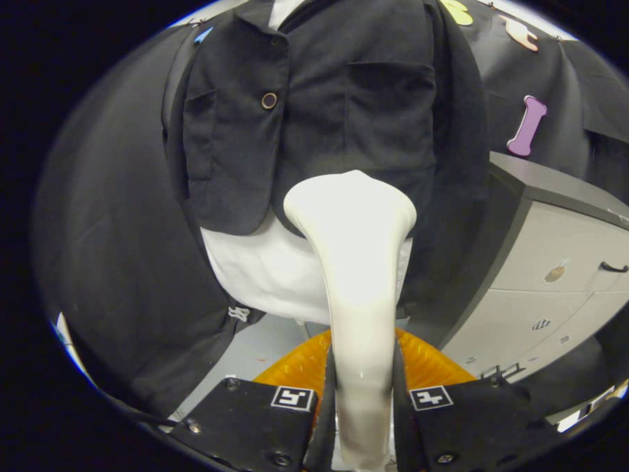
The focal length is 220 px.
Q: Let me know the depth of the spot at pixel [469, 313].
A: 26.8 centimetres
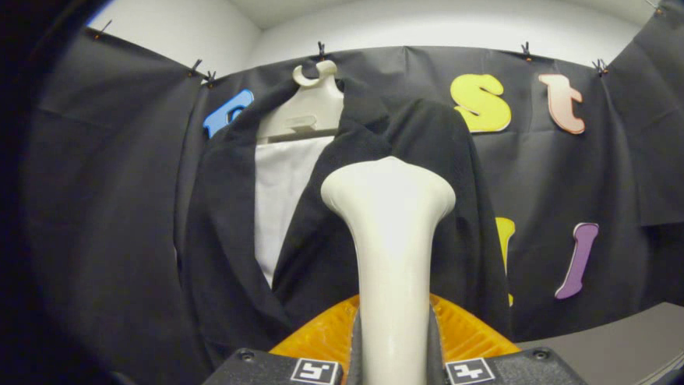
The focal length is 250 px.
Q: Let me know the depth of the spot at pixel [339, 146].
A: 24.5 centimetres
